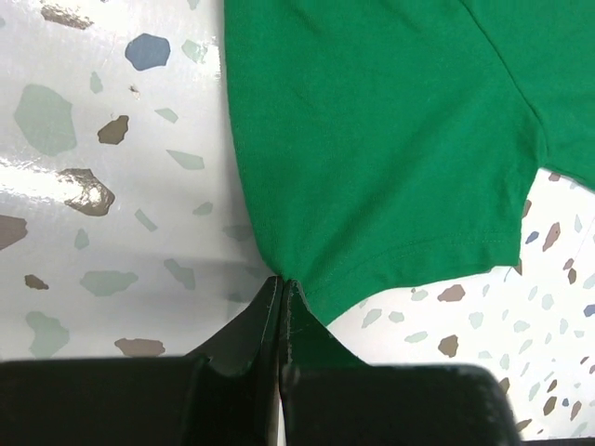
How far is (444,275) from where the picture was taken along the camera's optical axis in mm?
210

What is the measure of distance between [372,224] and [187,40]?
11.3 centimetres

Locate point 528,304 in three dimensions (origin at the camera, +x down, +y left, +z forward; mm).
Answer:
(55, -158, 252)

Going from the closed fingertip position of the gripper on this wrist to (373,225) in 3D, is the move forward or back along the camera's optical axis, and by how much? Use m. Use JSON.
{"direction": "forward", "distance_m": 0.032}

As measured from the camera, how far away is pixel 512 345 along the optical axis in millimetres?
258

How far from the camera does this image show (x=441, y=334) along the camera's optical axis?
22.8 centimetres

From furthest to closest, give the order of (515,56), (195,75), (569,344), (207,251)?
1. (569,344)
2. (515,56)
3. (207,251)
4. (195,75)

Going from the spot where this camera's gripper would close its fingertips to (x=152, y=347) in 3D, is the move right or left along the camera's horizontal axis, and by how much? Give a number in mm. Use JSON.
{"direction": "left", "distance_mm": 60}

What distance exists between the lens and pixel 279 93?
152 mm

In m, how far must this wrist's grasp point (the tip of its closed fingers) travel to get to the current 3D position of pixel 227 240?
0.034

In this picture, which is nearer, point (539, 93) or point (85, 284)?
point (85, 284)

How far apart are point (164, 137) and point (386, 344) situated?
16.4 centimetres

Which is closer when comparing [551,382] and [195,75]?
[195,75]

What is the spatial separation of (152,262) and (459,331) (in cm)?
19.2

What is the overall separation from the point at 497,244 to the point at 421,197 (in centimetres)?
6.5

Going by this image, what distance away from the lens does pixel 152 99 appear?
136 mm

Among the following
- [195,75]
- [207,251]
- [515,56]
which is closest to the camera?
[195,75]

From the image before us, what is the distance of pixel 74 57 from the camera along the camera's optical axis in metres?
0.124

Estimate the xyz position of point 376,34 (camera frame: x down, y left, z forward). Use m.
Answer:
(-0.085, -0.033, 0.160)

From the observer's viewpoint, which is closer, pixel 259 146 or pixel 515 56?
pixel 259 146

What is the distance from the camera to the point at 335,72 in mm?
159

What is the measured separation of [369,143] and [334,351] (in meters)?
0.119

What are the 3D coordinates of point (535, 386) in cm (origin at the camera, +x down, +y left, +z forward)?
(12.8, -18.4, 28.4)

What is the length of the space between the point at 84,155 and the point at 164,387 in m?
0.129

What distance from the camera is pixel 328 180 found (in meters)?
0.168

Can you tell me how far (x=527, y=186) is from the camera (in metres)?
0.212

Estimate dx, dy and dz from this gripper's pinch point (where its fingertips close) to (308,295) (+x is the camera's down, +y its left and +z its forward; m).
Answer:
(0.009, -0.010, 0.026)
